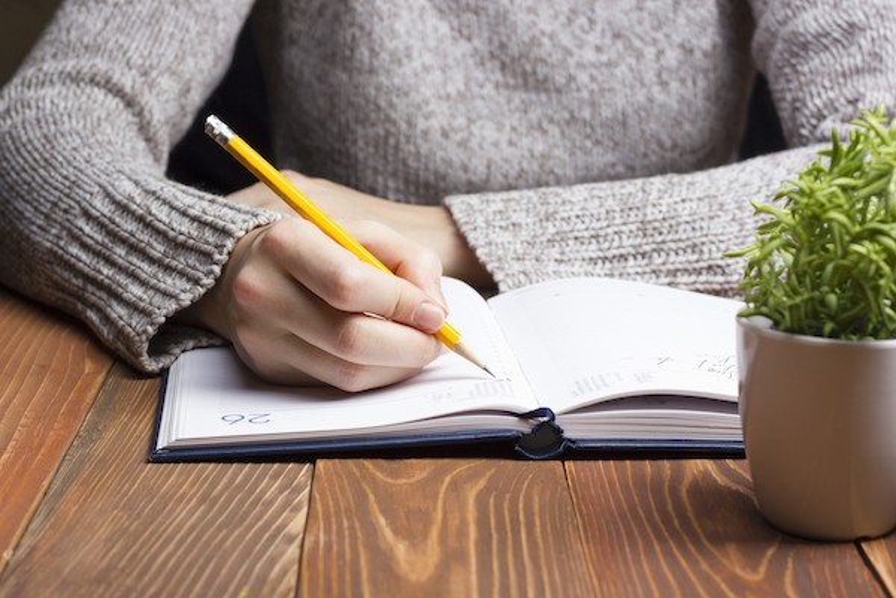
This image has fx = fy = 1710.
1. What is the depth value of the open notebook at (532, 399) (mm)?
About 744 millimeters.
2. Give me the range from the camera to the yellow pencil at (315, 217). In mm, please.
It's about 784 millimeters away.
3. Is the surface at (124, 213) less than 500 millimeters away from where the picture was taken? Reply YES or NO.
NO
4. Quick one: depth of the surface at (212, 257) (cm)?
Roughly 83.2 centimeters.
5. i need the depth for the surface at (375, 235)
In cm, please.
It's 79.5 centimeters away.
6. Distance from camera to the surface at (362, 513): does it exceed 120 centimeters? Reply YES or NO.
NO
